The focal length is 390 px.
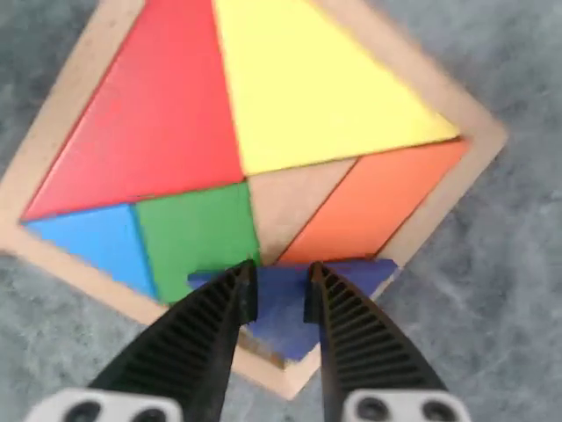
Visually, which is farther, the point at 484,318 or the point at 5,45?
the point at 484,318

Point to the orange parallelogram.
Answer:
(369, 207)

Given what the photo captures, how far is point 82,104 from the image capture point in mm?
115

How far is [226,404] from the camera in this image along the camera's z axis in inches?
6.04

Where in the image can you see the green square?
(198, 232)

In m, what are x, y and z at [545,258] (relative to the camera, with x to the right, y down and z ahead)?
(0.095, 0.018, 0.148)

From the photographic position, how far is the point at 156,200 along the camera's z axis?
0.398ft

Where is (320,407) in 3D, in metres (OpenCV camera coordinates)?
(0.012, 0.078, 0.159)

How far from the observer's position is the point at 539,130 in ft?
0.436

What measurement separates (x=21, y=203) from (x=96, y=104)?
4.0cm

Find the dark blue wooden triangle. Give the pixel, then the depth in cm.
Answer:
(281, 317), 13.6 cm

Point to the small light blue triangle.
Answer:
[92,242]

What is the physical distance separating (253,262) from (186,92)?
55 millimetres

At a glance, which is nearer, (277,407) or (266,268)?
(266,268)

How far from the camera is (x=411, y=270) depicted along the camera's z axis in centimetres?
14.4

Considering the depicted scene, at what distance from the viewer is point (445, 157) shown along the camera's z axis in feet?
0.411

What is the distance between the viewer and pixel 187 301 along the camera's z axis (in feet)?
0.341

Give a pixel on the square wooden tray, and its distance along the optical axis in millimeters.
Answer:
(66, 105), 115 millimeters

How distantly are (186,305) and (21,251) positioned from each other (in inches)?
2.47

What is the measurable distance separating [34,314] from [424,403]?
13.0 cm

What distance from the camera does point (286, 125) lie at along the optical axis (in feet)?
0.387

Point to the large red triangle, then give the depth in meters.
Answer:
[150,123], 0.115 meters

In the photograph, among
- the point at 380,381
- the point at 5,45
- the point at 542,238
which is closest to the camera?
the point at 380,381
